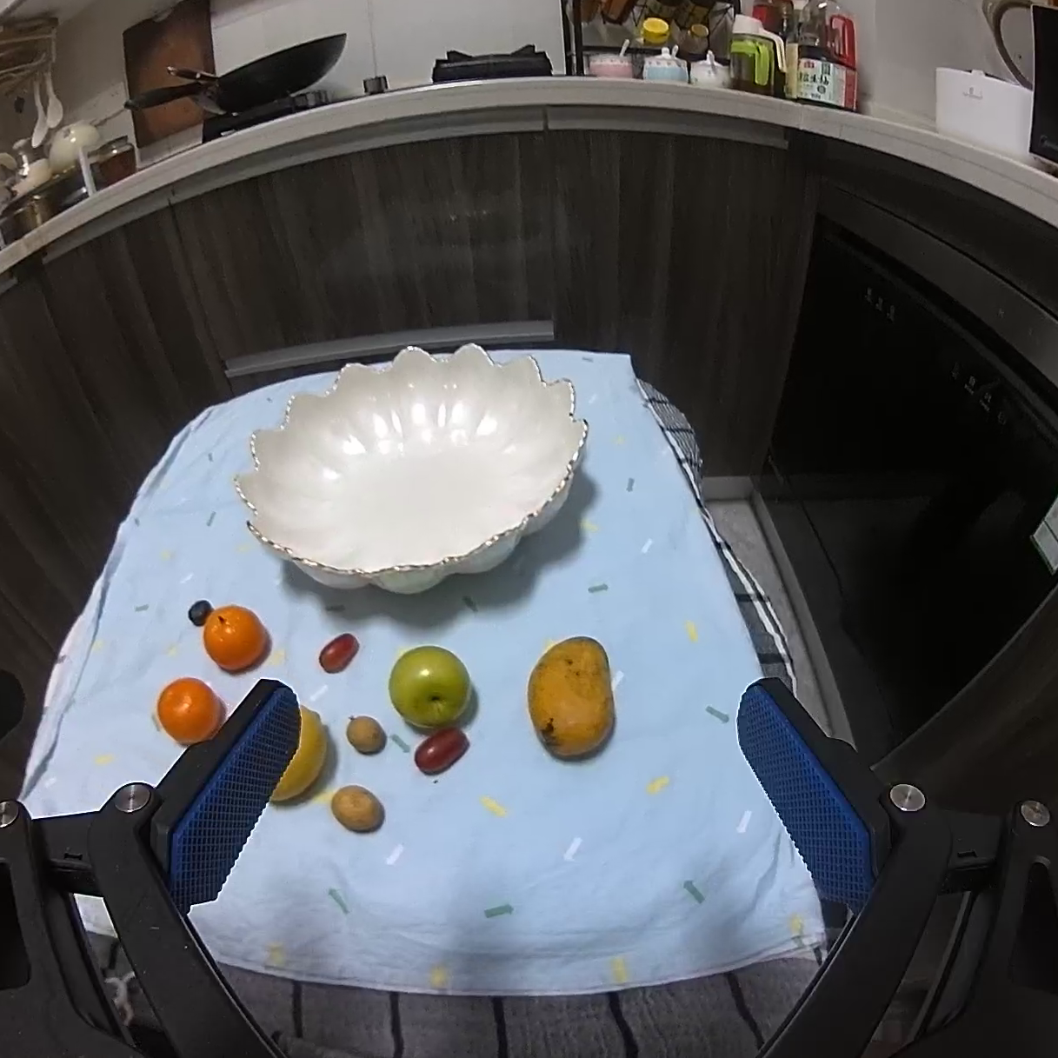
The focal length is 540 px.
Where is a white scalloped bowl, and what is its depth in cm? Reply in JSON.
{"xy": [411, 475], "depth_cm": 46.9}
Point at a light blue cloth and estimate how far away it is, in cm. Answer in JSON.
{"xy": [522, 871], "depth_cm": 23.8}
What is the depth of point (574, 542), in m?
0.400
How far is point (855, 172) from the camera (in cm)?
46.8
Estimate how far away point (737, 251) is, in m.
0.690
